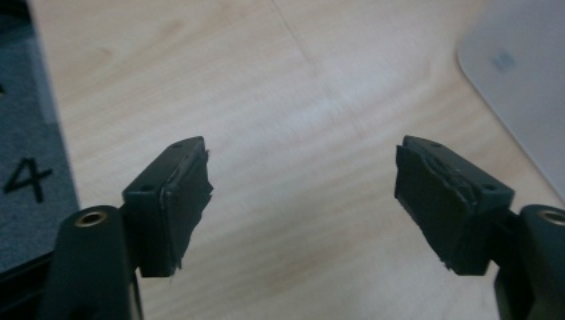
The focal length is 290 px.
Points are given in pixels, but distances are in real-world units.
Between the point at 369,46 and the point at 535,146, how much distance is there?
111mm

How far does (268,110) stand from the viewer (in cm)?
18.0

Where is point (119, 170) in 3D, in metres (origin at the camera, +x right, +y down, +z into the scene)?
(-0.097, 0.006, 0.172)

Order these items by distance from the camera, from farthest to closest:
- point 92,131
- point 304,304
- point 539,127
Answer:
1. point 92,131
2. point 539,127
3. point 304,304

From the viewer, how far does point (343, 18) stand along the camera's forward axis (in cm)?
20.2

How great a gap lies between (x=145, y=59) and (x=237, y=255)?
14.9 centimetres

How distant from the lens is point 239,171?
0.167m

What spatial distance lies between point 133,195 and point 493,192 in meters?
0.084

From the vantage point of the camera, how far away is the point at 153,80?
194mm

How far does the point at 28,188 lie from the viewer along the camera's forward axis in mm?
704

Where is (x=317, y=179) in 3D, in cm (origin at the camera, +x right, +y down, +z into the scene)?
(2.1, 1.1, 16.2)

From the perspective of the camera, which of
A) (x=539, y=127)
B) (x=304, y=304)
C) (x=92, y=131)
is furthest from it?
(x=92, y=131)

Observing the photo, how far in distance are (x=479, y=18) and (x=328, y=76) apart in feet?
0.368

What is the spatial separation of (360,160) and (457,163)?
0.083 meters

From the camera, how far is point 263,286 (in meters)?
0.144

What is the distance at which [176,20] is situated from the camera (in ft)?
0.697

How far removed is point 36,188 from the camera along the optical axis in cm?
70.3

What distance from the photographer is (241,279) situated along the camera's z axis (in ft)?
0.480

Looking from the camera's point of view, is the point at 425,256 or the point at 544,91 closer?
the point at 425,256

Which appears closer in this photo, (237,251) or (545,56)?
(237,251)

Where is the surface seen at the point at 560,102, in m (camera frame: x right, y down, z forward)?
(0.162, -0.033, 0.167)

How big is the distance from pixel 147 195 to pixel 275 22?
0.176 m
